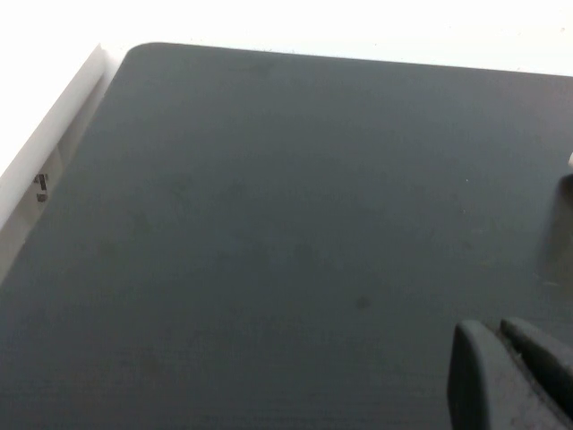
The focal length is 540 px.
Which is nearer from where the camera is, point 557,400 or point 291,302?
point 557,400

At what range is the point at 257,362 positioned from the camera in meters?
0.295

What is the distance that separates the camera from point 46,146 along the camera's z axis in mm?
481

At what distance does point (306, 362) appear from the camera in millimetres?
297

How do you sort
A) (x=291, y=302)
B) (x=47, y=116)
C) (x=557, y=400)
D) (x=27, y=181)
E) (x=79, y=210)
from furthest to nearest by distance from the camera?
(x=47, y=116)
(x=27, y=181)
(x=79, y=210)
(x=291, y=302)
(x=557, y=400)

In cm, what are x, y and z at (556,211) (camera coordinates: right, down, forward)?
(21.1, -0.8, 42.1)

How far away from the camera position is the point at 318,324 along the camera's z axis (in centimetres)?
31.8

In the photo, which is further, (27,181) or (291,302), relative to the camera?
(27,181)

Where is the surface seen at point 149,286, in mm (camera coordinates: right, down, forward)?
(-81, 39, 332)

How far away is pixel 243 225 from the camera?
382 millimetres

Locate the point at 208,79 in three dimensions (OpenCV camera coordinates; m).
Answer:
(-0.077, -0.147, 0.556)

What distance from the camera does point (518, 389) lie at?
0.271 ft

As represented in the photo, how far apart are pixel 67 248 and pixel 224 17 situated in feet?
1.206

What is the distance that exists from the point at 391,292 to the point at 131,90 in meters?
0.332

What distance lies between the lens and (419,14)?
1.990 ft

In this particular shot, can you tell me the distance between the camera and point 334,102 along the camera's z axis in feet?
1.757

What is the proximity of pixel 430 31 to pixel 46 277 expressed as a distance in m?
0.491

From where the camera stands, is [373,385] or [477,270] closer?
[373,385]

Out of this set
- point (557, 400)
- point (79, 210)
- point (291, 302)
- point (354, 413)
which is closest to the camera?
point (557, 400)

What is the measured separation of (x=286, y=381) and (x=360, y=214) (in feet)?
0.508

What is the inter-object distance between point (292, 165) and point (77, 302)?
203 mm

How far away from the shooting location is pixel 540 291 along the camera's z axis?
0.352 m

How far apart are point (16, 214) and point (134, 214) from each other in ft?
0.419
